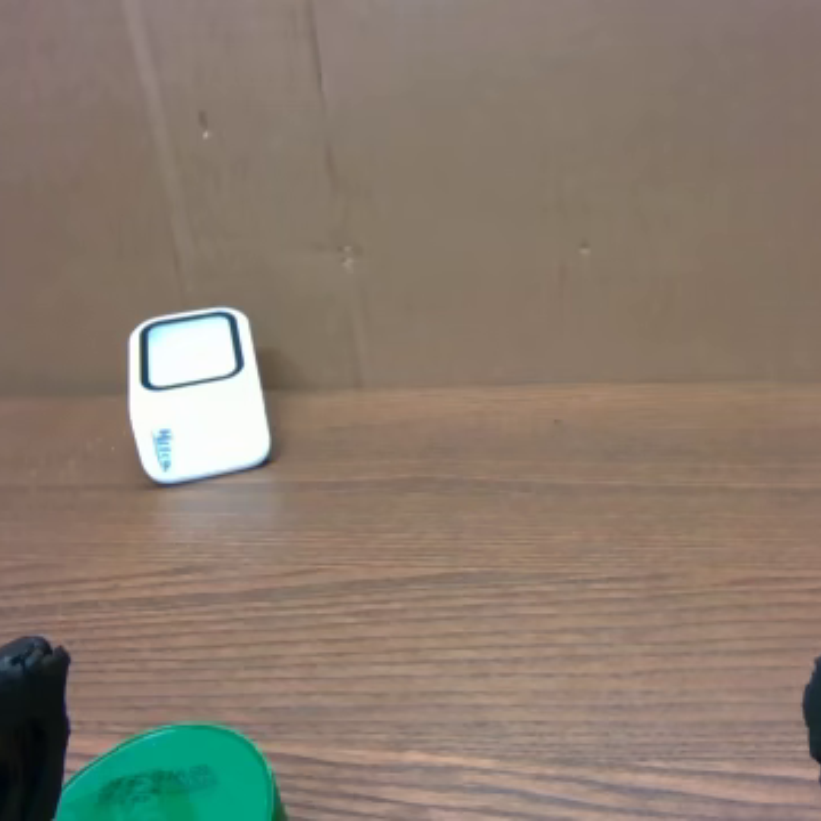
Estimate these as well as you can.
Query: Determine, in the wrist camera frame, whether the TCP must shift up or down to point straight at the green lid at (185, 774).
Result: Down
Query: What is the lateral distance, with direction, from the gripper tips to the green lid at (185, 774)? Round it.
Result: Left 8 centimeters
Query: Would moving the gripper 20 centimeters in its pointing direction leave it still before the green lid at (185, 774)? Write 1 for yes and 0 for no.
Result: 0
